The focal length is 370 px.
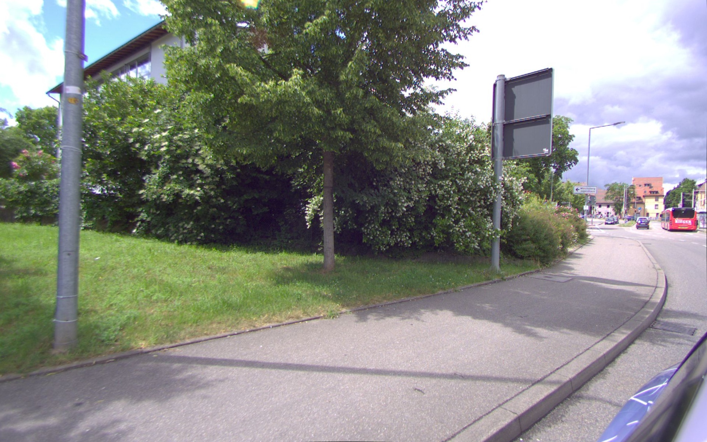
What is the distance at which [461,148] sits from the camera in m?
9.80

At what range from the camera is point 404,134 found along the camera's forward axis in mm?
6398

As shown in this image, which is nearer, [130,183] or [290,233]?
[290,233]

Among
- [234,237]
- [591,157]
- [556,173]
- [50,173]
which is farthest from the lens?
[556,173]

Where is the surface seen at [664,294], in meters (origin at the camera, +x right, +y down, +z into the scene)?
(6.07, 1.43, 7.03)

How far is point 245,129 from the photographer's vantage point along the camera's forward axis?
7.54m

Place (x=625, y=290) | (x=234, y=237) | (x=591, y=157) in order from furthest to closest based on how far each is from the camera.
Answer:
(x=591, y=157), (x=234, y=237), (x=625, y=290)

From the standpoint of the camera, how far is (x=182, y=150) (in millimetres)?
10391

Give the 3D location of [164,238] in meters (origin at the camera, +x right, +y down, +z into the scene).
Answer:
(-5.61, 0.63, 11.12)

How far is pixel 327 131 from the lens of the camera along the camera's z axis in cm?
587

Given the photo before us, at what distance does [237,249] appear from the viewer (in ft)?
33.1

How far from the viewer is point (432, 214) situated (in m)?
10.5

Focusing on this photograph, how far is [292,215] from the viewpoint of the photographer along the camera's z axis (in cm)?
1202

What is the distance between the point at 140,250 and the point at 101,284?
3389mm

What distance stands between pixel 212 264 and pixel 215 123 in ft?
9.37

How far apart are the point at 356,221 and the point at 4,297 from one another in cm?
732

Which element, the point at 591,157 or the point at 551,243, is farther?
the point at 591,157

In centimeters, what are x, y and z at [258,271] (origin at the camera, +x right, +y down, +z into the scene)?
(-178, 104, 721)

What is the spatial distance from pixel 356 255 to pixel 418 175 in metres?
2.96

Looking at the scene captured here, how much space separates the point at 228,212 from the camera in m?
12.2

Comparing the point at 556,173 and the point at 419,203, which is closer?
the point at 419,203

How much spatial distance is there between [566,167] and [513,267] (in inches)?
2240

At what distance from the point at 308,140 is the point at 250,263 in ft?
9.52
